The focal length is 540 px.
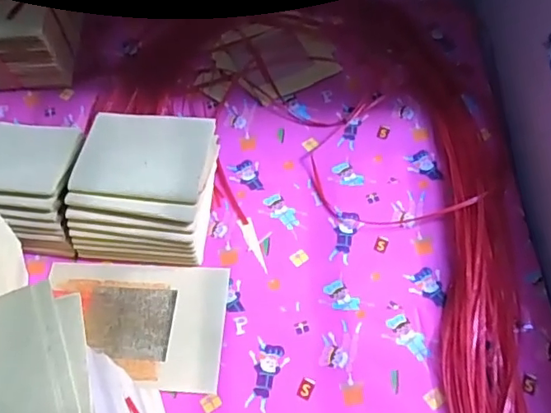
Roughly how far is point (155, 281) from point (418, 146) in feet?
1.338

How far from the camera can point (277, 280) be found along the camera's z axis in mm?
677

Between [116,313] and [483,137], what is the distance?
542 millimetres

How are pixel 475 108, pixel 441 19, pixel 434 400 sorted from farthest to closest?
pixel 441 19 > pixel 475 108 > pixel 434 400

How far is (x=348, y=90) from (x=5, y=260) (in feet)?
1.721

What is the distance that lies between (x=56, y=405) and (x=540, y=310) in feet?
1.812

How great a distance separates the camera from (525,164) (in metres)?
0.740

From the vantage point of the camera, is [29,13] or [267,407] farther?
[29,13]

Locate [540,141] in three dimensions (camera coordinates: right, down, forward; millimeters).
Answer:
(343, -85, 701)

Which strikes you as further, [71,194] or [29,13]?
[29,13]

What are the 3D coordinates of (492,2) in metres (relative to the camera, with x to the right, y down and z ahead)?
(0.347, -0.325, 0.863)

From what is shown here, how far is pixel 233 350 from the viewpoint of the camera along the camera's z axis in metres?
0.634

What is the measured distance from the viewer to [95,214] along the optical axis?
0.640 meters

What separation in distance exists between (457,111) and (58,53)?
585 millimetres

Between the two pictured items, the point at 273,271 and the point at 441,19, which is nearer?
the point at 273,271

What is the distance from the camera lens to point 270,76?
32.37 inches

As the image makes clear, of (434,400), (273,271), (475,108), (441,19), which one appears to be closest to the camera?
(434,400)

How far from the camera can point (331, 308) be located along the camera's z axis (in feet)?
2.155

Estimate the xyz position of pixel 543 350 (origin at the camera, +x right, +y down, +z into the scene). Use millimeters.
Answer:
(308, 165, 622)

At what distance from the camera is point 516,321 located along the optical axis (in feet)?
2.073

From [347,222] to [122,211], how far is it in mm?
288

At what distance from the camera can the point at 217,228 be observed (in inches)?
28.09

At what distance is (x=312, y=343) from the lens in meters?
0.634
